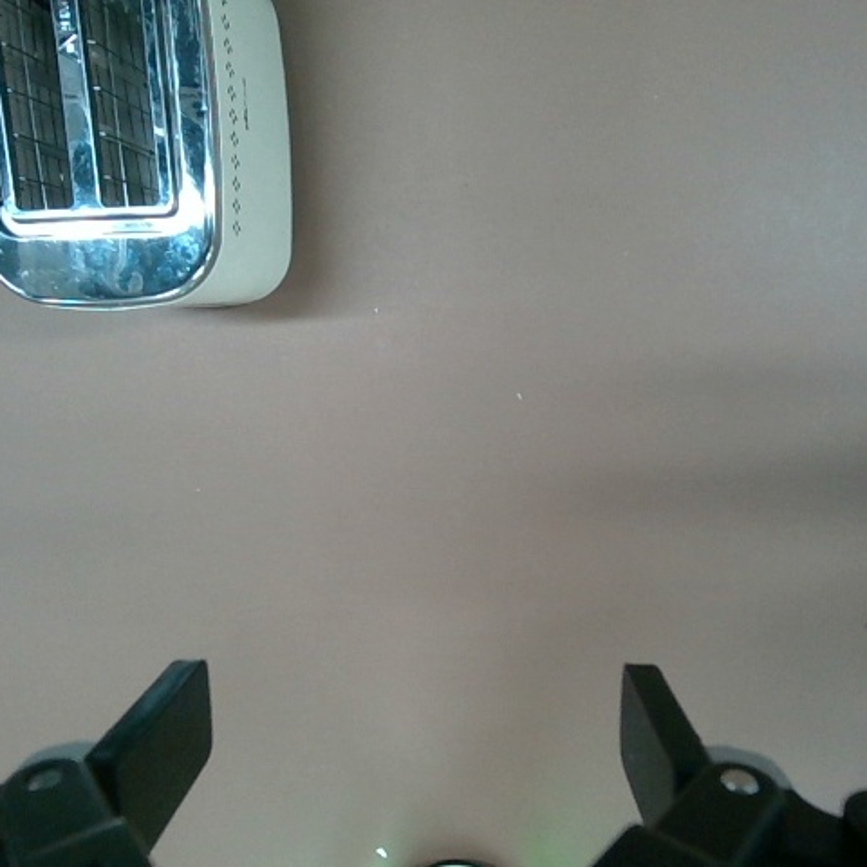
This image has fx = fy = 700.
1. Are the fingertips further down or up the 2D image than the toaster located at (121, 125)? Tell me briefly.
The fingertips are further down in the 2D image.
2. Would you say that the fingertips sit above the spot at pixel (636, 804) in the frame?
Yes.
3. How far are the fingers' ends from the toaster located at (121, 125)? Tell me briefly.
16.9 inches from the fingertips.
